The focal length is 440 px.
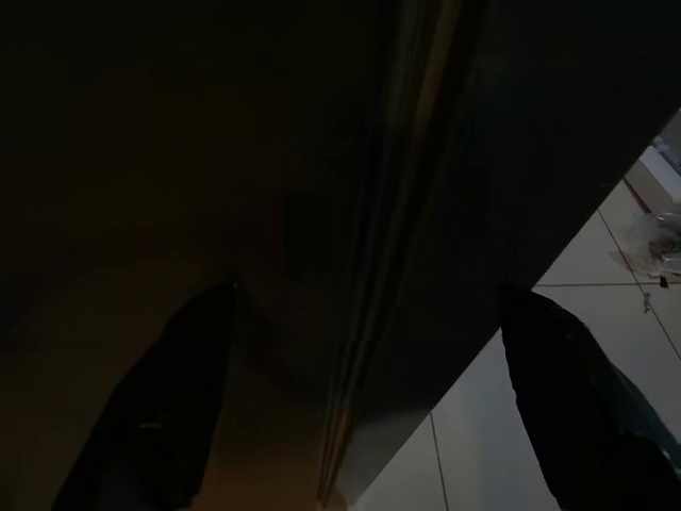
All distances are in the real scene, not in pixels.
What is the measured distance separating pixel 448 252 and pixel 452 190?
1.7 centimetres

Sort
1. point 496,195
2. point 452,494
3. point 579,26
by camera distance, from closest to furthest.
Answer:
1. point 579,26
2. point 496,195
3. point 452,494

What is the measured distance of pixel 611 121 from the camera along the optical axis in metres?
0.073

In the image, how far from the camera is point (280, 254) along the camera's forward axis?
3.81 inches

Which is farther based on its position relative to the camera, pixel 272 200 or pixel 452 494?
pixel 452 494

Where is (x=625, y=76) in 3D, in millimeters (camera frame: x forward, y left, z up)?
(67, -44, 28)

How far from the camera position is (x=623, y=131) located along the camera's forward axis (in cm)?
7.5

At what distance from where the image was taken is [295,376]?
143mm

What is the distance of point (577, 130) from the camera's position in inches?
2.91

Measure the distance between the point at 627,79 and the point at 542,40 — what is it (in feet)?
0.054

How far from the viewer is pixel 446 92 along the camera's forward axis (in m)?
0.070

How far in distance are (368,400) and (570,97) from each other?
0.121 m

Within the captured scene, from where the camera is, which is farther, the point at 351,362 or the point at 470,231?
the point at 351,362

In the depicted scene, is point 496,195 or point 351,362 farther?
point 351,362

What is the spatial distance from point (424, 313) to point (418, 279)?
0.58 inches

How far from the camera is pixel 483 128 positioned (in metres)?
0.073

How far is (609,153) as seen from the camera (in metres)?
0.078

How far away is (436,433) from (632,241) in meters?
0.730

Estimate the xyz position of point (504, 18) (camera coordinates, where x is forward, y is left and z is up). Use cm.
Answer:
(6.1, -2.3, 3.3)

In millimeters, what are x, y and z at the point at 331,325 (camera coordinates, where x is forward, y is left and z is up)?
(120, 4, -20)

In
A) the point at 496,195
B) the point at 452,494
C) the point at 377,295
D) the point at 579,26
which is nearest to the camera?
the point at 579,26

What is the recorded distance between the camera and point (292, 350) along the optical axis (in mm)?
130

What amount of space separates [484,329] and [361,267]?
4.2 centimetres
